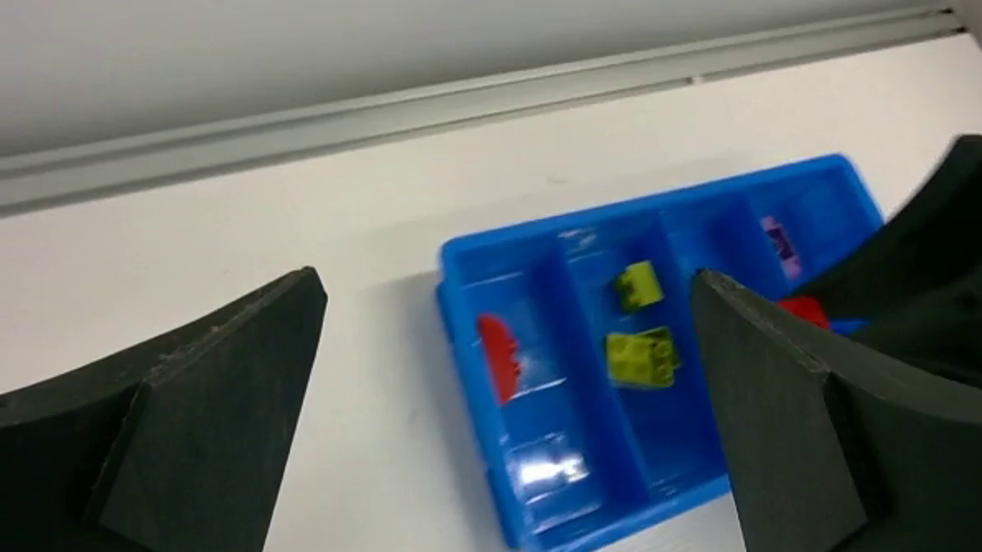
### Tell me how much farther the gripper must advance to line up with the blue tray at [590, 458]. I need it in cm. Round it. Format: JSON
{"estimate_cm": 7}

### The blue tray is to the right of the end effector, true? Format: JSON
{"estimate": true}

